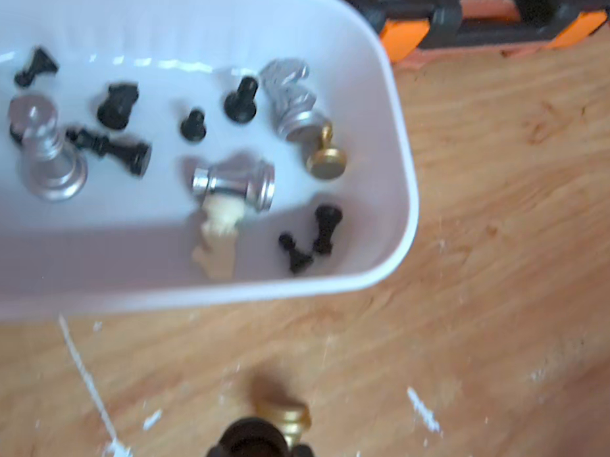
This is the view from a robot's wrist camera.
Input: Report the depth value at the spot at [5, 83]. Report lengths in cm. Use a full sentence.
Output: Looking through the camera, the spot at [5, 83] is about 23 cm away.
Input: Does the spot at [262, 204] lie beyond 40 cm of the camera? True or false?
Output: False.
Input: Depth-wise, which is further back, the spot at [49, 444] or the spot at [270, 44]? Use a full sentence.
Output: Comparing the spot at [49, 444] with the spot at [270, 44], the object at greater depth is the spot at [270, 44].
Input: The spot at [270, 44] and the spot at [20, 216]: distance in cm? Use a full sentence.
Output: The segment joining the spot at [270, 44] and the spot at [20, 216] has a length of 17 cm.
